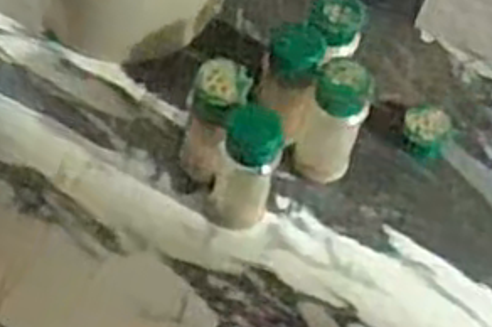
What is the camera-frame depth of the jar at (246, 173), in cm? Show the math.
Edges: (261, 105), (233, 229)
Physical size across the line of sight ≈ 8.2 cm
Size in pixels = √((261 - 233)² + (229 - 105)²) = 127 px
Focal length ≈ 1120 px
Depth = focal length × physical size / size in pixels = 1120 × 8.2 / 127 = 72.3 cm
